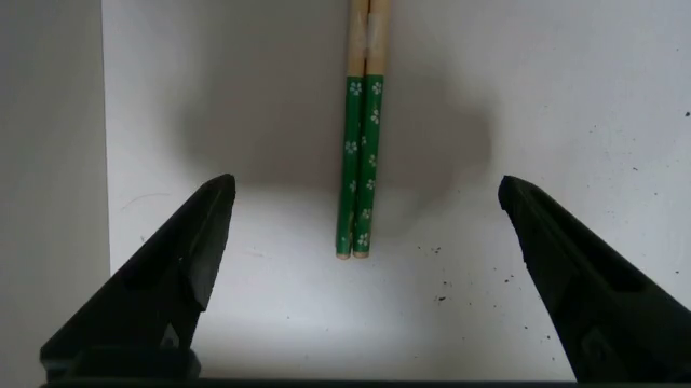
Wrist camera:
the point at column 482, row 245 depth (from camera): 162 mm
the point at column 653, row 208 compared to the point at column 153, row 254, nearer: the point at column 153, row 254
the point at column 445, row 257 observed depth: 163 mm
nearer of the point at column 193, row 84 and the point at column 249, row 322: the point at column 193, row 84
